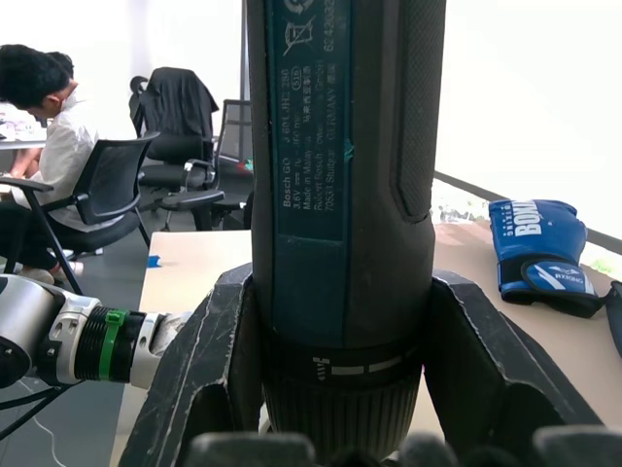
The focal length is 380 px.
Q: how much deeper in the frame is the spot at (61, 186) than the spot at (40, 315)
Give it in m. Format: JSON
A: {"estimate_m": 1.151}
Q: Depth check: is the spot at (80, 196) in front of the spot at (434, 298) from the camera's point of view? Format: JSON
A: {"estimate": false}
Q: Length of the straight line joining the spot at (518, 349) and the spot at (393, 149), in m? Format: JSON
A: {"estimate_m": 0.038}
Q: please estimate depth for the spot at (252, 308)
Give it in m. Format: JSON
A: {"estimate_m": 0.076}
